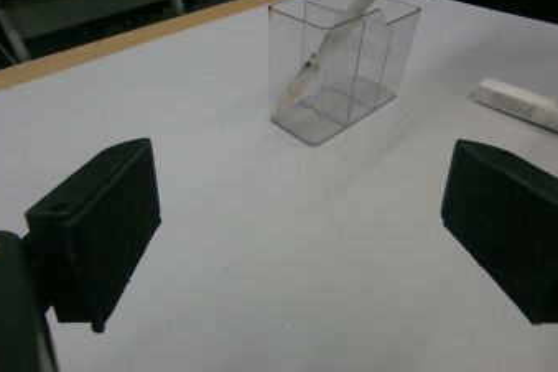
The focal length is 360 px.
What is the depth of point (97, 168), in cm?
8.2
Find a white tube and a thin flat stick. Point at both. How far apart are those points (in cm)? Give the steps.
White tube: pixel (530, 106), depth: about 32.2 cm
Thin flat stick: pixel (321, 55), depth: about 25.7 cm
Offset in the image plane: about 20.0 cm
Depth offset = 32.2 - 25.7 = 6.5 cm
Straight-line distance = sqrt(offset in the image plane^2 + depth offset^2) = sqrt(20.0^2 + 6.5^2) = 21.0 cm
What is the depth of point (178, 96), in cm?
37.0
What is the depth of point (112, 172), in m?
0.080
